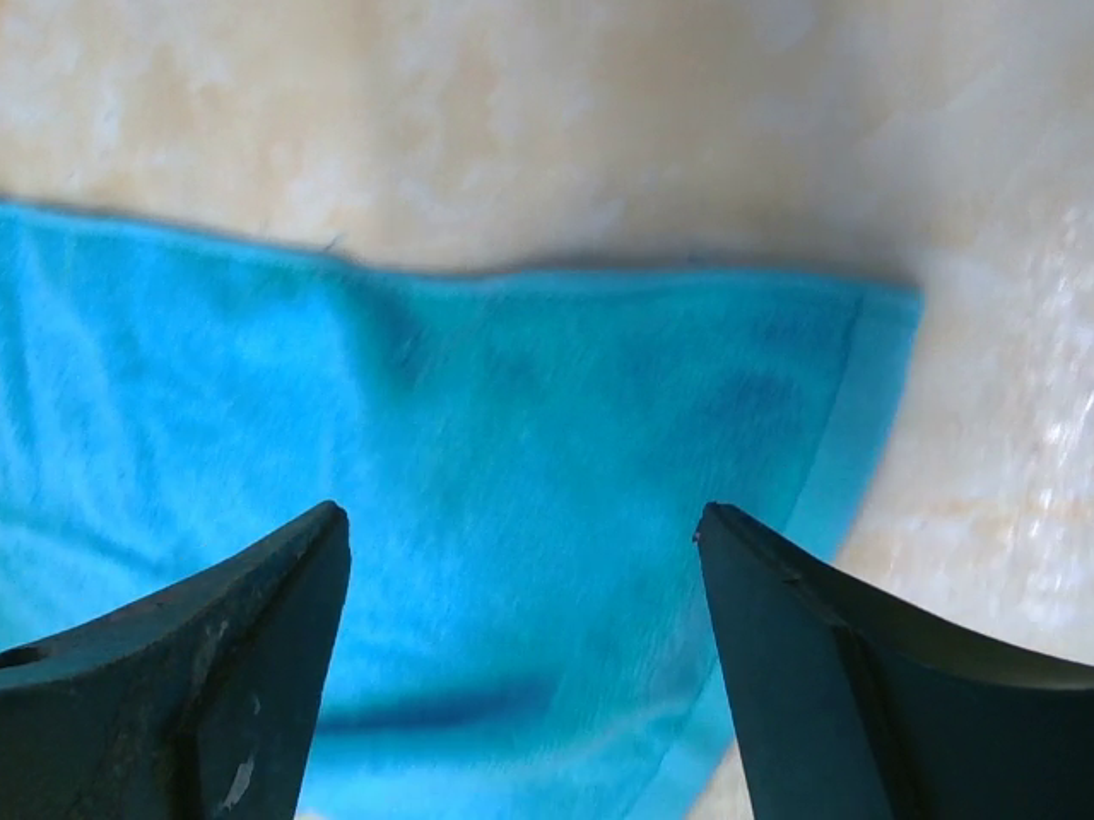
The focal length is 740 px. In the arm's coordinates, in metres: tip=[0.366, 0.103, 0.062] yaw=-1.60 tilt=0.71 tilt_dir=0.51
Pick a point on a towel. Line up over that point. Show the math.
Towel: pixel (123, 383)
Going straight down, the gripper lands at: (610, 445)
Error right in the image ≈ -0.181 m
Error up in the image ≈ -0.001 m
Image right, in the arm's axes = (cos(yaw), sin(yaw)) = (cos(-1.60), sin(-1.60)) = (-0.029, -1.000)
Image up, in the arm's axes = (-sin(yaw), cos(yaw)) = (1.000, -0.029)
Move = error right × image right + error up × image up = -0.181 × (-0.029, -1.000) + (-0.001) × (1.000, -0.029) = (0.004, 0.181) m
Target = tip + move = (0.366, 0.103) + (0.004, 0.181) = (0.370, 0.284) m
Distance to move = √(0.004² + 0.181²) = 0.181 m
Lined up before the move (within 0.02 m)? 0.181 ≥ 0.02, so no
